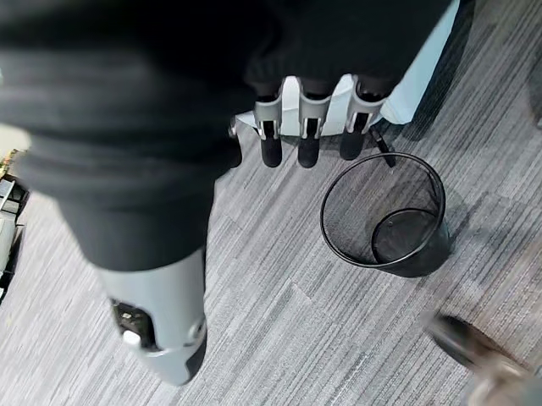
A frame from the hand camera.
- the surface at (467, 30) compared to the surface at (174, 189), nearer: the surface at (174, 189)
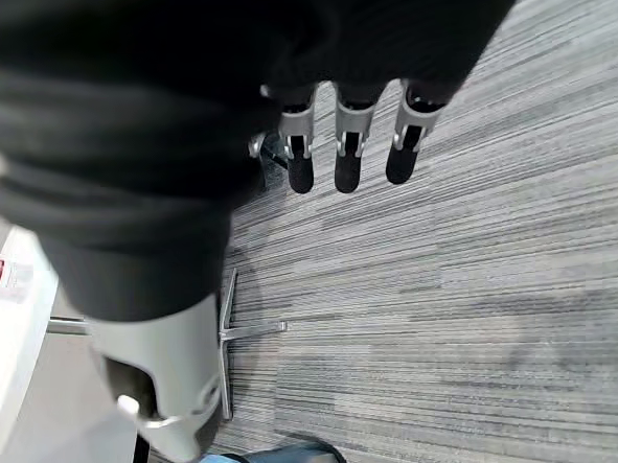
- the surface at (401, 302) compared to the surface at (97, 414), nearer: the surface at (401, 302)
